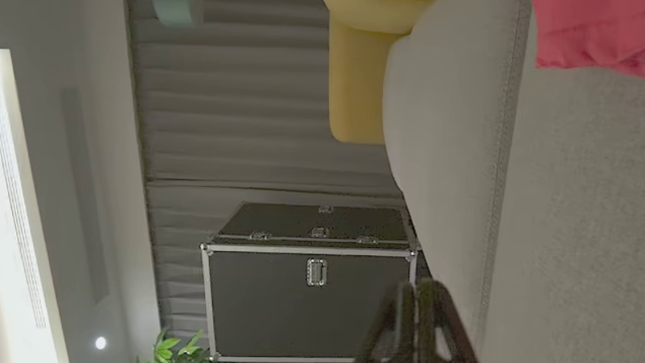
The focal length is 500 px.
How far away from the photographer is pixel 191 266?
13.468 ft

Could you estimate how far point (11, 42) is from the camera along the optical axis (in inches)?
122.02

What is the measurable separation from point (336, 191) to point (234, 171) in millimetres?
758

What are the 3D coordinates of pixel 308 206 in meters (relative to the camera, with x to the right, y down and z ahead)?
(-0.094, 0.182, 3.588)

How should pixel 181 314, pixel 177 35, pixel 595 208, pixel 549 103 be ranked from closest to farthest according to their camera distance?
pixel 595 208, pixel 549 103, pixel 177 35, pixel 181 314

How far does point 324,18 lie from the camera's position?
141.74 inches

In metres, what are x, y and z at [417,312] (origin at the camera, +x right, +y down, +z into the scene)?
(0.017, 0.024, 0.090)

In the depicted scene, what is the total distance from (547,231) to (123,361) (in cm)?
460.1

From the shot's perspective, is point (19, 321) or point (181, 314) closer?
point (19, 321)

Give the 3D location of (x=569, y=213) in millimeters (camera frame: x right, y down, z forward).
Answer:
(126, 15, 241)

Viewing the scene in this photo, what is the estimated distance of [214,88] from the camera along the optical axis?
12.417 ft

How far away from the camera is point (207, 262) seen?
2814mm

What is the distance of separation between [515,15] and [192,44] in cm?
345.0

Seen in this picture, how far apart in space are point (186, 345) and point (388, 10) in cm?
288.9

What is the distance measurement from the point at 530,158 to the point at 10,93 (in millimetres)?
3279

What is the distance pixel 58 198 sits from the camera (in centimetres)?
350.0

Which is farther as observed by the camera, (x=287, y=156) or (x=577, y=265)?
(x=287, y=156)

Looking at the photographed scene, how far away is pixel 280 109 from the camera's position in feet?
12.339

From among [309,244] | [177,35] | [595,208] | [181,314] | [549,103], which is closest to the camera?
[595,208]

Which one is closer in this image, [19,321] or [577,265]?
[577,265]

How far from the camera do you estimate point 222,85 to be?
377.0 cm

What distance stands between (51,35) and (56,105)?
1.348 ft

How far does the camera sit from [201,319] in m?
4.205
